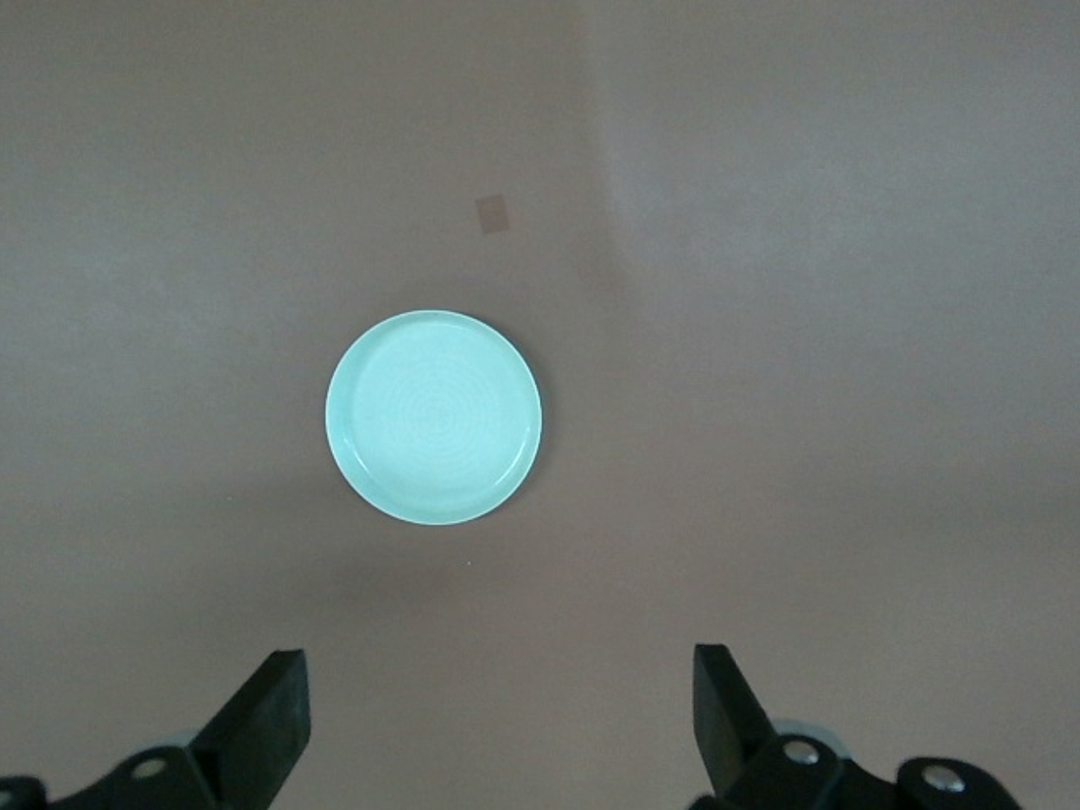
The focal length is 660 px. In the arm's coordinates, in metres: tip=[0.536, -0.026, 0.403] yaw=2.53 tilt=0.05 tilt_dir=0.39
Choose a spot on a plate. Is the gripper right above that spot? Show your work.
Plate: pixel (432, 397)
Spot straight below the gripper: (546, 421)
Error right in the image: about -0.098 m
Error up in the image: about 0.024 m
Image right, in the arm's axes = (cos(yaw), sin(yaw)) = (cos(2.53), sin(2.53)) = (-0.819, 0.574)
Image up, in the arm's axes = (-sin(yaw), cos(yaw)) = (-0.574, -0.819)
Move = error right * image right + error up * image up = -0.098 * (-0.819, 0.574) + 0.024 * (-0.574, -0.819) = (0.066, -0.076) m
Goal = tip + move = (0.536, -0.026) + (0.066, -0.076) = (0.602, -0.102) m
Distance to move = sqrt(0.066^2 + (-0.076)^2) = 0.101 m
Lined up (within 0.02 m)? 0.101 >= 0.02, so no
